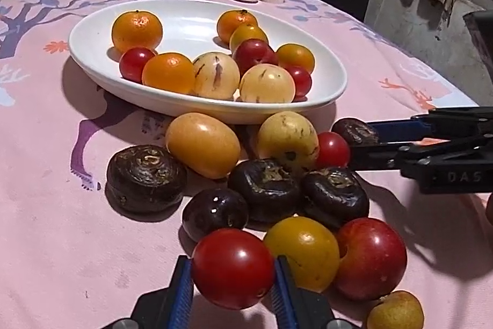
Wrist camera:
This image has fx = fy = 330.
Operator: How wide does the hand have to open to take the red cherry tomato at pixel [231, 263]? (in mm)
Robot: 29 mm
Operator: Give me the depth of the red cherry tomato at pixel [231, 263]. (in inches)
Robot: 4.2 in
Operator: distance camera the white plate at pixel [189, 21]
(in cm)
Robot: 36.1 cm
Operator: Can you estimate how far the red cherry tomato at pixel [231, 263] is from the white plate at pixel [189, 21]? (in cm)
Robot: 34.1 cm
